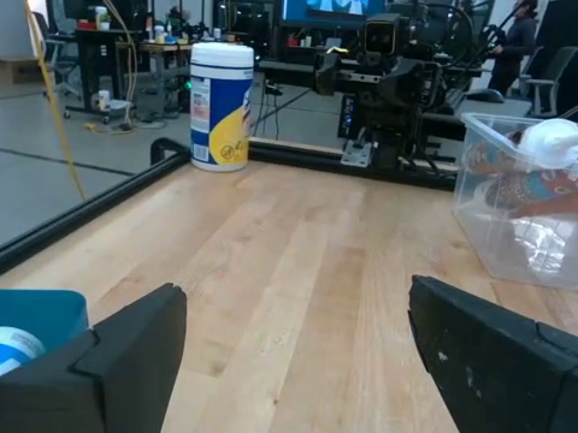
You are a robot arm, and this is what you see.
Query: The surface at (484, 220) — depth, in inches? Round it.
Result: 19 in or so.
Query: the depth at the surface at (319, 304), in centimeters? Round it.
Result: Roughly 38 cm from the viewpoint.
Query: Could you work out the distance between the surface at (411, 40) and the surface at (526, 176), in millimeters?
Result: I get 271 mm.
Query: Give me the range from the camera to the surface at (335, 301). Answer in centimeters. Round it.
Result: Maybe 39 cm.
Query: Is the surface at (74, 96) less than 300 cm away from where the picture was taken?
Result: No.
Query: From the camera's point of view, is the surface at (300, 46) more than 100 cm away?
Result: Yes.
